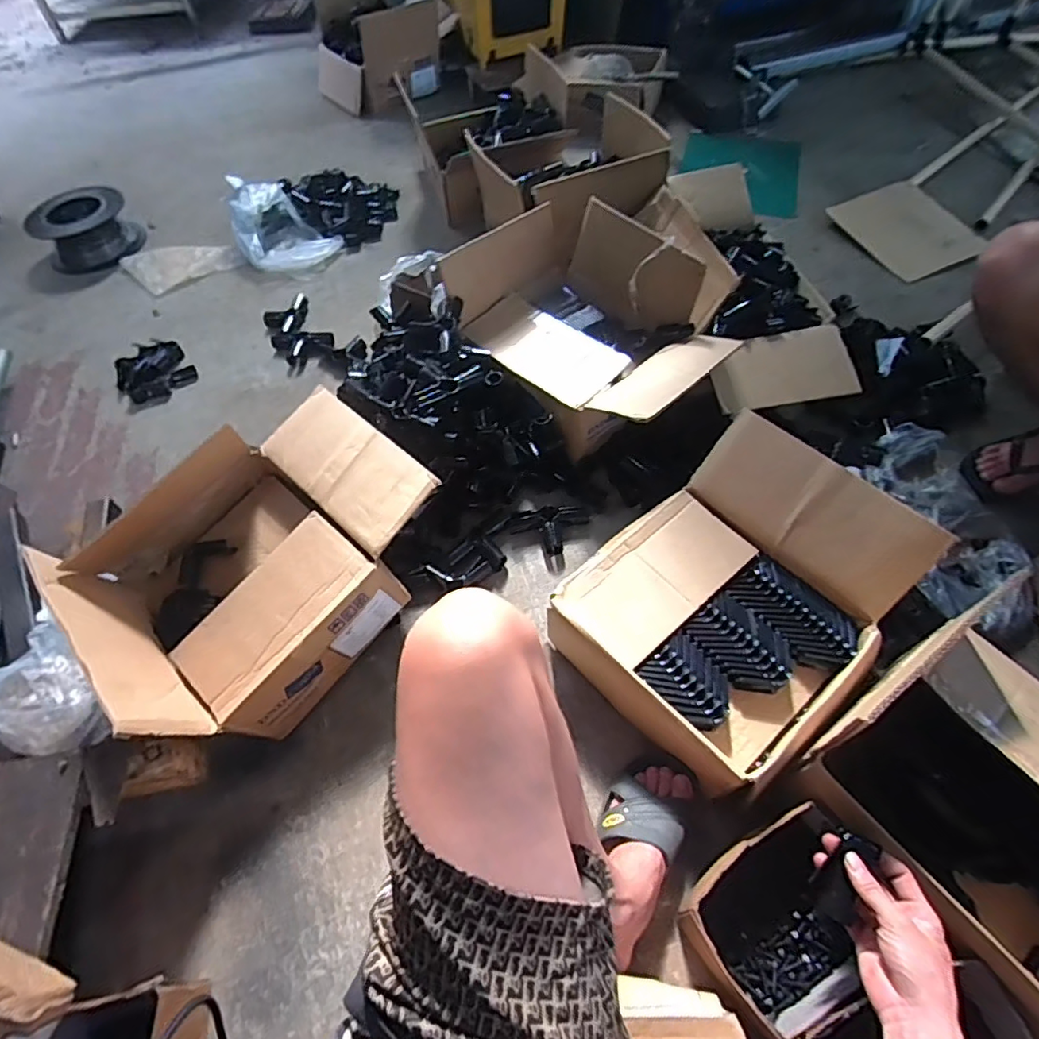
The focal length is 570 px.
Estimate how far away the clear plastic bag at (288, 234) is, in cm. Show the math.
Edge pixels: (225, 176), (322, 266)
Physical size ≈ 33.4 cm
Size in pixels = √((322 - 225)² + (266 - 176)²) = 132 px
Distance from the camera = focal length × physical size / size in pixels = 570 × 33.4 / 132 = 144.2 cm
